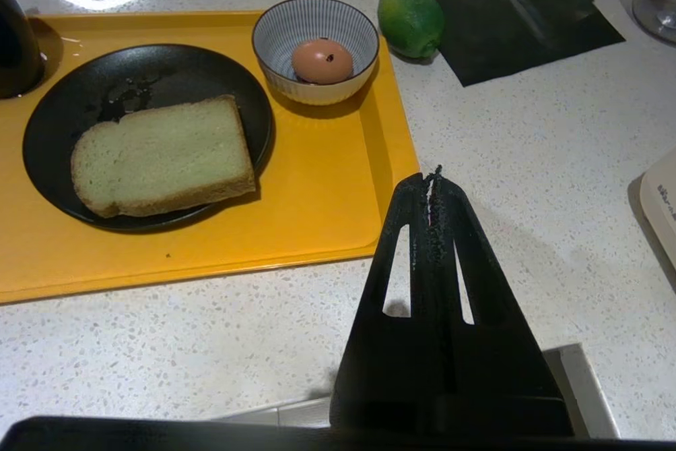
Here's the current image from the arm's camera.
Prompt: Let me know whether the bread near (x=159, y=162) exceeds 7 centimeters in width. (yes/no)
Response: yes

